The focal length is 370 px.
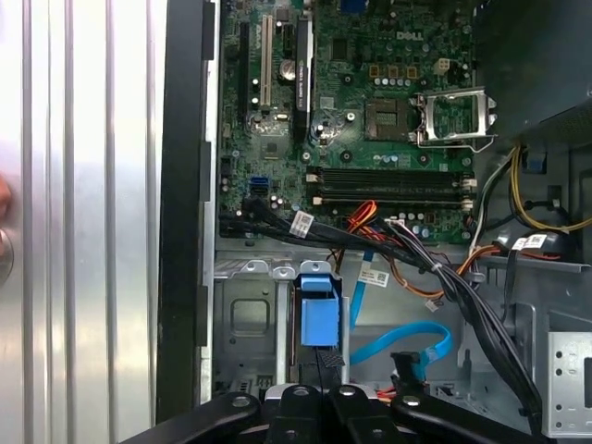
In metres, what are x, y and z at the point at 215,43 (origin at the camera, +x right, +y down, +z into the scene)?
(-0.042, -0.099, 0.196)

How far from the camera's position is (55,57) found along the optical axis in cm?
35.5

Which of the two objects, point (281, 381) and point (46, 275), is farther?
point (46, 275)

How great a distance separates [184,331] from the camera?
7.33 inches

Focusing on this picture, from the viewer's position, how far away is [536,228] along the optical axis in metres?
0.327

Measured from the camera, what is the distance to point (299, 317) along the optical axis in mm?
211

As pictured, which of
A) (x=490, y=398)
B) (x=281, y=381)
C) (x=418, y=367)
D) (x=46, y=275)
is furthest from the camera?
(x=46, y=275)

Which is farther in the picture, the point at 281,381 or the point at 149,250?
the point at 149,250

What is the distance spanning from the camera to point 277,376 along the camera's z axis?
207 millimetres

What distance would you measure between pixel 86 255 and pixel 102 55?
0.650ft

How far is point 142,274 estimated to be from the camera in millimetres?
358

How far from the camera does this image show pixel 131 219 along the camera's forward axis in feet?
1.173

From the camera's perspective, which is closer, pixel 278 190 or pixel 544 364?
pixel 544 364

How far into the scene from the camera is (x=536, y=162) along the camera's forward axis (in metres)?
0.369

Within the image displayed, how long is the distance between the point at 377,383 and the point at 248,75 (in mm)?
322

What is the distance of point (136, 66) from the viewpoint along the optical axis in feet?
1.183

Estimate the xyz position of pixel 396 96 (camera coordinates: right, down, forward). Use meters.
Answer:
(0.099, -0.125, 0.354)

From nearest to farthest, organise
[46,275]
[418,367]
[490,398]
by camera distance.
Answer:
[418,367] → [490,398] → [46,275]

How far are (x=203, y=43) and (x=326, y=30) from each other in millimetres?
203

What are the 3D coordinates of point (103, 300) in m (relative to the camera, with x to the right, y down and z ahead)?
(-0.186, 0.072, 0.355)

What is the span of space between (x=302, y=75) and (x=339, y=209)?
12.4cm

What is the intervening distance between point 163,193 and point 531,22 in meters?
0.313

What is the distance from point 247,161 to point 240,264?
131 mm
